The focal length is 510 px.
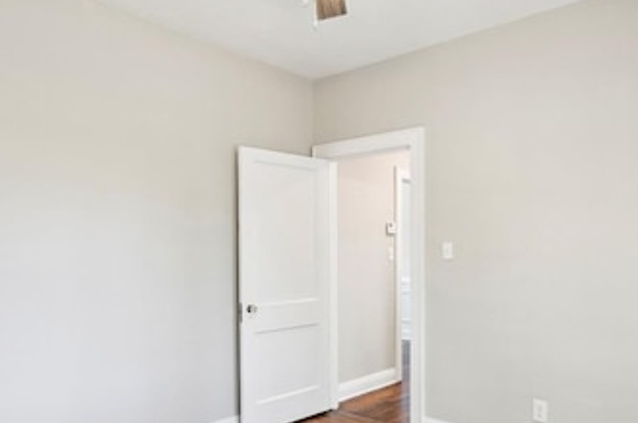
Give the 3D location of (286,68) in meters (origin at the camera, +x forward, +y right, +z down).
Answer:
(4.13, -0.23, -1.08)

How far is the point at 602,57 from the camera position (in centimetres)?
284

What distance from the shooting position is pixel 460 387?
3.24 metres

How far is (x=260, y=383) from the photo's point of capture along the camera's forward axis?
364 cm

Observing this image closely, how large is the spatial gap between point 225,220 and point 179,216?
36 centimetres

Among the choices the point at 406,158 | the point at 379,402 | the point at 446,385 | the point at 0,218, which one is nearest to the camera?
the point at 0,218

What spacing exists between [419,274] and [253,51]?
1.96 meters

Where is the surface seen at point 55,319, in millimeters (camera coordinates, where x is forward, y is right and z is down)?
(2836, -1415, 598)

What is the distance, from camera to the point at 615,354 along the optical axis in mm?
2628

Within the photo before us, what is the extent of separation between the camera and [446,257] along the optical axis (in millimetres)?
3391

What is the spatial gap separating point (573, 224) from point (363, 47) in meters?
1.83

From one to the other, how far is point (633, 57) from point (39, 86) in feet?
10.4

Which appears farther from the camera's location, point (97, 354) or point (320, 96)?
point (320, 96)

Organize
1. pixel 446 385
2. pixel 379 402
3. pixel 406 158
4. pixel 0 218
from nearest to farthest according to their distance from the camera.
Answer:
pixel 0 218 → pixel 446 385 → pixel 379 402 → pixel 406 158

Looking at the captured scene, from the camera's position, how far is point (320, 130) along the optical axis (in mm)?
4302

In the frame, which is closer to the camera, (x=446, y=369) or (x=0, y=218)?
(x=0, y=218)

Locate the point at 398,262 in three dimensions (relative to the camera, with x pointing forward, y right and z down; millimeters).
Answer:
(5062, 816, 534)

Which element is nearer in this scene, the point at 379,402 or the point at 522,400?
the point at 522,400

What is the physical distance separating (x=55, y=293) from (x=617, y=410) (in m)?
3.13

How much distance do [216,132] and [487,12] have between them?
75.1 inches

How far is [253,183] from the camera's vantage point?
147 inches

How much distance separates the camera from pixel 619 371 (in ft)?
8.55

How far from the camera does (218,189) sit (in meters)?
3.65
